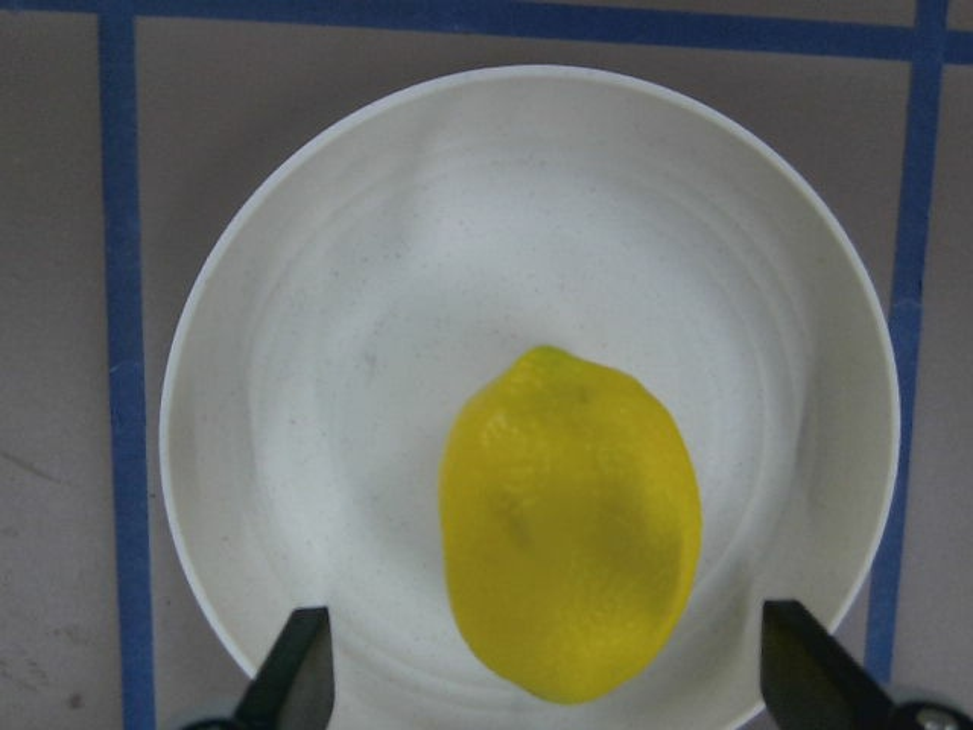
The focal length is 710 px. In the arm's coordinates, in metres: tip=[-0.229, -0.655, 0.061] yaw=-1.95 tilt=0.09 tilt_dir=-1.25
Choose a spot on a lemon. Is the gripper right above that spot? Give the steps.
Lemon: at (570, 525)
Going straight down, the gripper lands at: (541, 619)
Gap right in the image ≈ 0.004 m
Gap up in the image ≈ 0.024 m
Image right, in the arm's axes = (cos(yaw), sin(yaw)) = (cos(-1.95), sin(-1.95)) = (-0.370, -0.929)
Image up, in the arm's axes = (-sin(yaw), cos(yaw)) = (0.929, -0.370)
Move = gap right * image right + gap up * image up = 0.004 * (-0.370, -0.929) + 0.024 * (0.929, -0.370) = (0.021, -0.013) m
New position = tip + move = (-0.229, -0.655) + (0.021, -0.013) = (-0.208, -0.668) m
Distance to move = sqrt(0.021^2 + (-0.013)^2) = 0.025 m
Lined up (within 0.02 m)? 0.025 >= 0.02, so no
